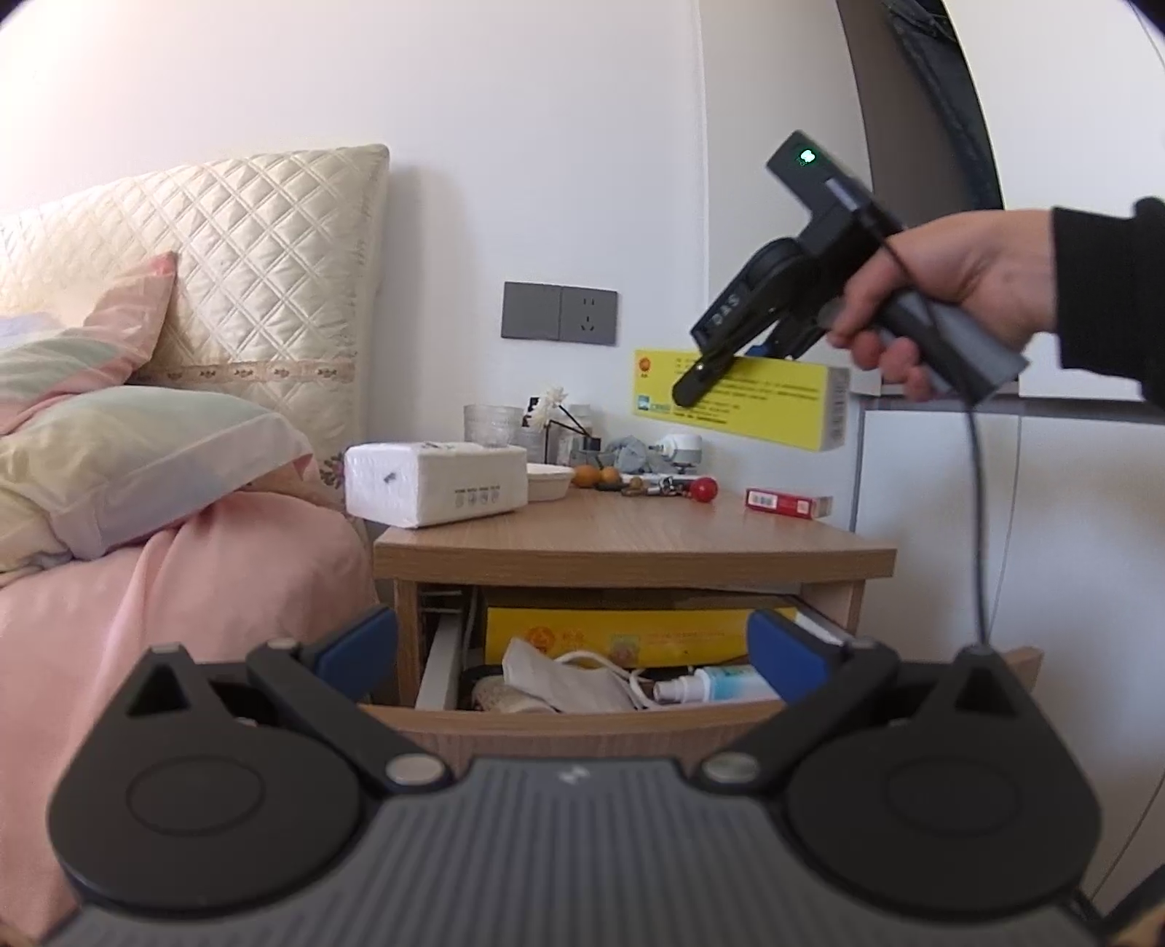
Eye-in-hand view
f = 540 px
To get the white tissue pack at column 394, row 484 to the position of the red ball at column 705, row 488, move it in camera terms 28cm right, 0cm down and 23cm forward.
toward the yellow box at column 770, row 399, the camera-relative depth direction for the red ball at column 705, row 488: closer
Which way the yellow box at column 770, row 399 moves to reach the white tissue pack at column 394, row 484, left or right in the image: left.
